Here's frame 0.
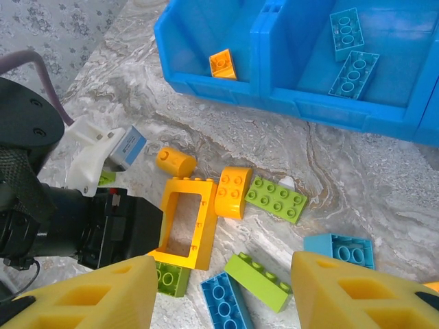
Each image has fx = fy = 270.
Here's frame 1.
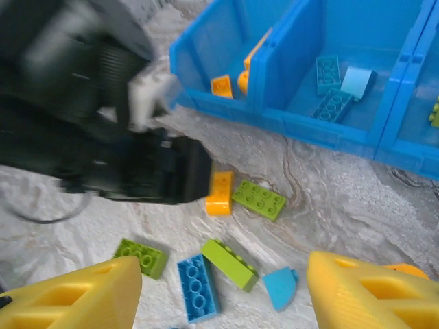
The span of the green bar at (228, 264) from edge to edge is 2.3 cm.
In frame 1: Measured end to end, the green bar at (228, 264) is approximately 6.6 cm.
